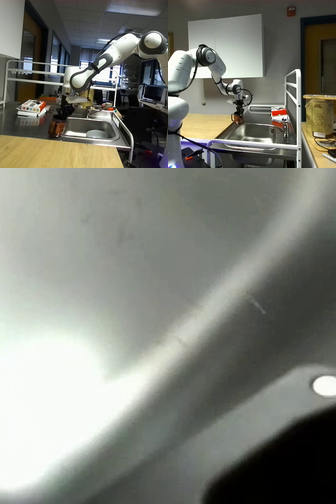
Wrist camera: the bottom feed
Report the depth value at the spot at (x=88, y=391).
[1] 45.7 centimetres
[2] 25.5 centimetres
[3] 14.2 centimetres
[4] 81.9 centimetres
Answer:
[1] 45.7 centimetres
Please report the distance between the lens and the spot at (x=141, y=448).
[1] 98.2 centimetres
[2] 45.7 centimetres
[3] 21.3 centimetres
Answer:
[2] 45.7 centimetres
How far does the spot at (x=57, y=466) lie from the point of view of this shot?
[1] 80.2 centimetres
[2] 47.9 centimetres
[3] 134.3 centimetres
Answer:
[2] 47.9 centimetres
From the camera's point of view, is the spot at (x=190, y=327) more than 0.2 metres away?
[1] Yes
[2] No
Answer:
[1] Yes
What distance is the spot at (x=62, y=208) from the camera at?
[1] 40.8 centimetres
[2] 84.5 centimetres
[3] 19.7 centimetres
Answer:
[1] 40.8 centimetres
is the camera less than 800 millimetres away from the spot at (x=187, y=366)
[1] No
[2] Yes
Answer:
[2] Yes
